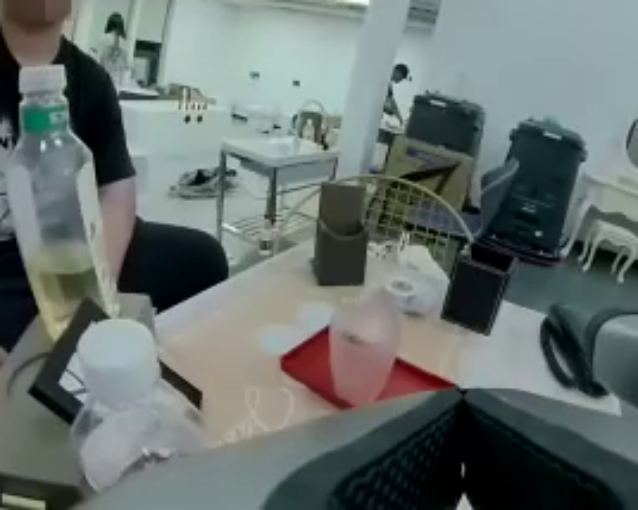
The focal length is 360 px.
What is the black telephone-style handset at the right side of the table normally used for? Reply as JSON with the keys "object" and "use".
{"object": "telephone handset", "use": "talking to someone over a phone line"}

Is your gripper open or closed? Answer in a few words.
It looks closed or nearly closed.

The spot at (365,346) is how far from the camera? Answer in m. Leave out the unit.
0.37

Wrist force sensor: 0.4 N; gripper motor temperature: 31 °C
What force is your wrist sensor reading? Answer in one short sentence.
My wrist force sensor reads 0.4 N.

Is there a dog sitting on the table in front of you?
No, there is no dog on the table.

